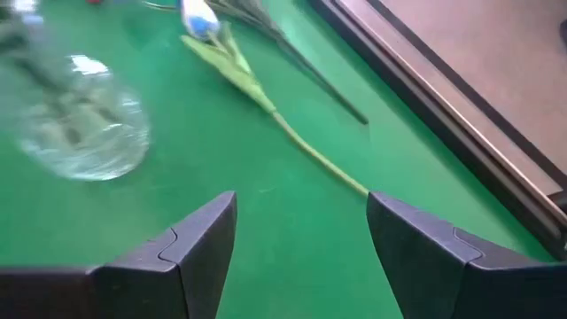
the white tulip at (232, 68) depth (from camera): 10.3 inches
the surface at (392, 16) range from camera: 63.1 inches
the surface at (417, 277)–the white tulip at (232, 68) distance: 9.2 inches
